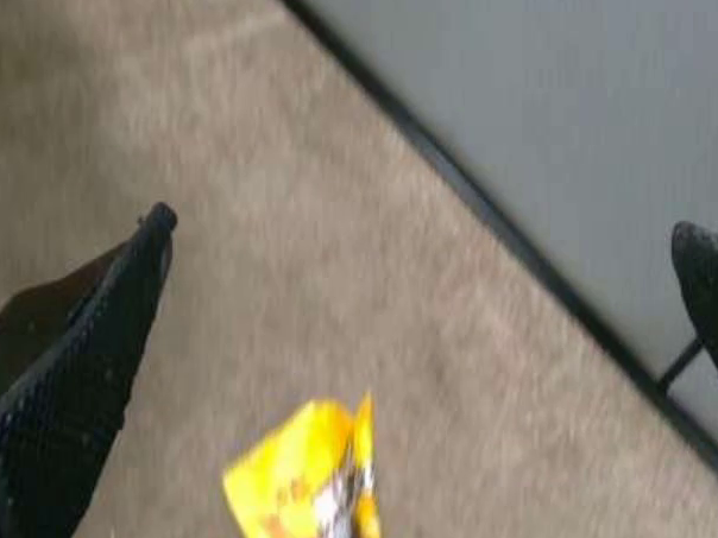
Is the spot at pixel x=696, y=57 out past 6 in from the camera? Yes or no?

Yes.

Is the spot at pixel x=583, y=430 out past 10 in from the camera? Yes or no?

Yes.

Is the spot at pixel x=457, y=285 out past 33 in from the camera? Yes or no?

No.

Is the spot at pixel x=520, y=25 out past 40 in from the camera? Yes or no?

No.

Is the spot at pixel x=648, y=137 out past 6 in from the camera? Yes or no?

Yes.

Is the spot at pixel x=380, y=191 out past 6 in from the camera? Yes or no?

Yes.

